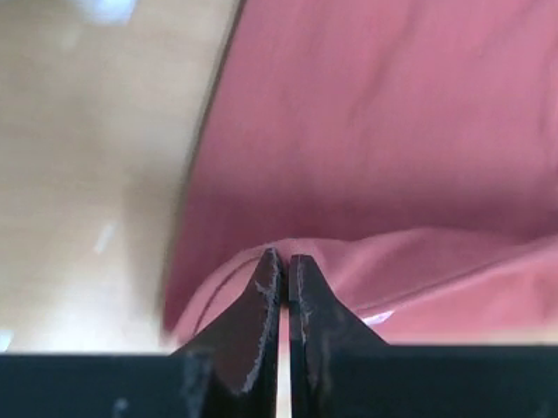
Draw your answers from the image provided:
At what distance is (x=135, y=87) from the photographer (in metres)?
0.198

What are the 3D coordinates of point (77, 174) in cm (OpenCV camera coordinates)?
(-7.0, -1.2, 19.5)

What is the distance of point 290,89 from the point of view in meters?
0.227

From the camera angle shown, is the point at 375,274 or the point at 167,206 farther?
the point at 375,274

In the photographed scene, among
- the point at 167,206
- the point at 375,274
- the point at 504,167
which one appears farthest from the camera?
the point at 504,167

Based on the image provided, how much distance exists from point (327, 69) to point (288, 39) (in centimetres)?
2.3

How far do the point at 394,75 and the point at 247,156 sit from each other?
0.266 feet

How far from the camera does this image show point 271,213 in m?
0.231

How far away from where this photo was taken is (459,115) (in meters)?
0.267

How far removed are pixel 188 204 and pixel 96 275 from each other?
0.042 metres

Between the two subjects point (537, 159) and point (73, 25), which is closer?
point (73, 25)

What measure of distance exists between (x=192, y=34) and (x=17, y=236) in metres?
0.094

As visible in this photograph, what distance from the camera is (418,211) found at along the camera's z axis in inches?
10.51

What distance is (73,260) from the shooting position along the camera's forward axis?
199mm

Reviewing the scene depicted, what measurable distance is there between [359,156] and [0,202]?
0.145m

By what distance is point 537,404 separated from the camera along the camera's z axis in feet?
0.105

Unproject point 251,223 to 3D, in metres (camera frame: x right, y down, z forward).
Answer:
(-0.011, 0.006, 0.227)

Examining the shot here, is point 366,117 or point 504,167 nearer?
point 366,117

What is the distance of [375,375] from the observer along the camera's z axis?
0.033m

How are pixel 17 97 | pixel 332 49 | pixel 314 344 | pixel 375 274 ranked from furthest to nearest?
pixel 375 274 > pixel 332 49 > pixel 17 97 > pixel 314 344

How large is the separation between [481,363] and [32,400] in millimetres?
27

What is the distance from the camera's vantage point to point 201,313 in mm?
216

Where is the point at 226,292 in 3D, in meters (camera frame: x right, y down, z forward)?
(-0.020, 0.033, 0.217)
